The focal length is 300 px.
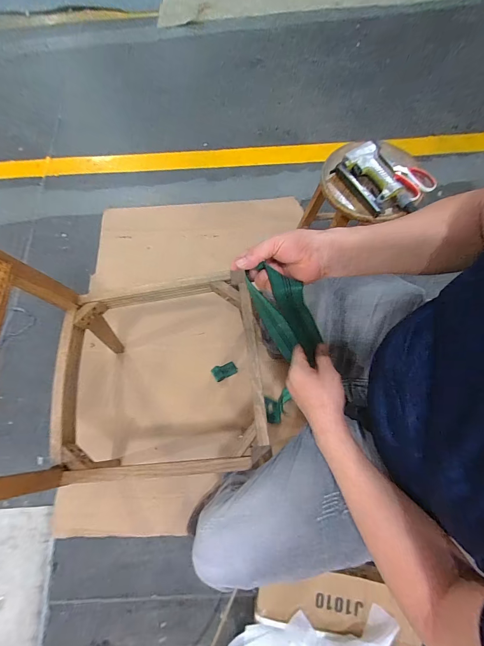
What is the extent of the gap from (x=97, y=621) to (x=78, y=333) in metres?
0.850

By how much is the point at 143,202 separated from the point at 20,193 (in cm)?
61.0

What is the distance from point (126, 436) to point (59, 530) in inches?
12.76

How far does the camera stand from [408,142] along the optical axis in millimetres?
1342

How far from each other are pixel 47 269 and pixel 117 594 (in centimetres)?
127.0

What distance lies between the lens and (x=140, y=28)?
1.840 m

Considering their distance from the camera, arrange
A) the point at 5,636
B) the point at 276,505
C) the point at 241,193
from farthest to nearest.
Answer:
1. the point at 241,193
2. the point at 5,636
3. the point at 276,505

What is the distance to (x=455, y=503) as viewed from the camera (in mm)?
300

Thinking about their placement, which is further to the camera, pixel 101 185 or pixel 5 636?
pixel 101 185

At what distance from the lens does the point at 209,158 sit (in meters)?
1.432

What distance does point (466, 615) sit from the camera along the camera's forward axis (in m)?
0.273

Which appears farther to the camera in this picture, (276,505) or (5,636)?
(5,636)

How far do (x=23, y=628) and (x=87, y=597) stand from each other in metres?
0.197

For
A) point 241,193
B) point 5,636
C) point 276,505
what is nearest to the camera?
point 276,505

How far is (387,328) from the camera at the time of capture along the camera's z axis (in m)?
0.503

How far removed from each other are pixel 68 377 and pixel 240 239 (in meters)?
0.885

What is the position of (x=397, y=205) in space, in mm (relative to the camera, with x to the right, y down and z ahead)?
(393, -297, 757)

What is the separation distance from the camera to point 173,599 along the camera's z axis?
882 mm

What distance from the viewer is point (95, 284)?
124.8 cm

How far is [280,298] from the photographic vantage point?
1.461ft

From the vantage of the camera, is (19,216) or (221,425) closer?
(221,425)

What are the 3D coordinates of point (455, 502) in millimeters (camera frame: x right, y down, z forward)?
(214, 180, 301)

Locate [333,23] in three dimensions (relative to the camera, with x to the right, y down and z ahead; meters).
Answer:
(0.530, -1.737, 1.741)
